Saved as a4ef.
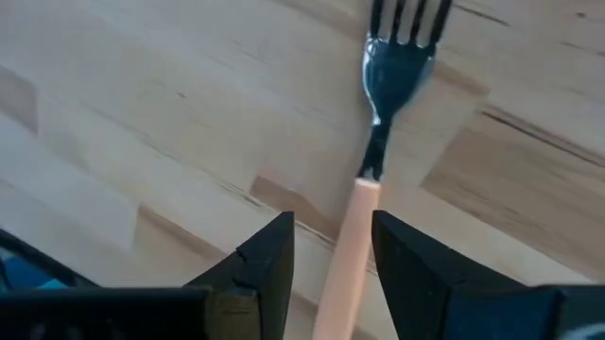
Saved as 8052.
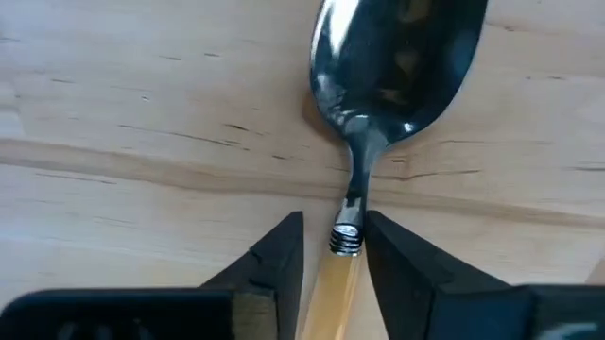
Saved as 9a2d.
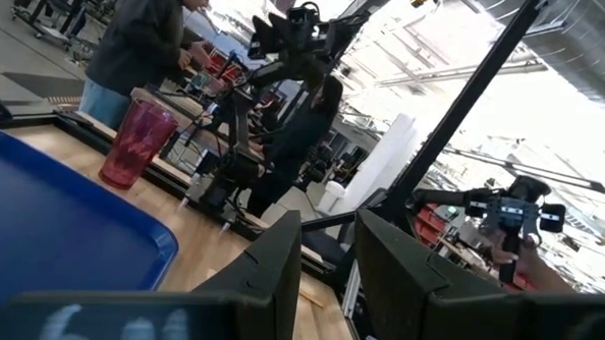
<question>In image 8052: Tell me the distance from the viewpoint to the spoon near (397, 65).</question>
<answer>8.5 cm.</answer>
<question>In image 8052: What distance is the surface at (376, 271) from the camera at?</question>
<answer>9.2 cm.</answer>
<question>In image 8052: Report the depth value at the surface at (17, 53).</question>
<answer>9.5 cm.</answer>
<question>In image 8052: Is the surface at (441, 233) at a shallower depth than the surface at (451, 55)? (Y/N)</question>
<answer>N.</answer>
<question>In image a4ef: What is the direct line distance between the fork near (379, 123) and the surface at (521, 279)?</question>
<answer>9.0 cm.</answer>
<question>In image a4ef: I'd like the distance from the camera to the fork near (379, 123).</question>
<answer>11.5 cm.</answer>
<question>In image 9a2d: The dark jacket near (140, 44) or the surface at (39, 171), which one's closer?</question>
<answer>The surface at (39, 171).</answer>
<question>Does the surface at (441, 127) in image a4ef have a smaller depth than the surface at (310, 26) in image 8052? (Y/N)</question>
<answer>N.</answer>
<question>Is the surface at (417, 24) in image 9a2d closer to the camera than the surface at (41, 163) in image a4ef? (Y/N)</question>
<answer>N.</answer>
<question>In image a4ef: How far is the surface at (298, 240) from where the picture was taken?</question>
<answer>15.3 cm.</answer>
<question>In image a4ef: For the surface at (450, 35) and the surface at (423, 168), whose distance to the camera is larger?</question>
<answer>The surface at (423, 168).</answer>
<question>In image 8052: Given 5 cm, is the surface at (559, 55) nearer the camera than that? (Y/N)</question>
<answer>N.</answer>
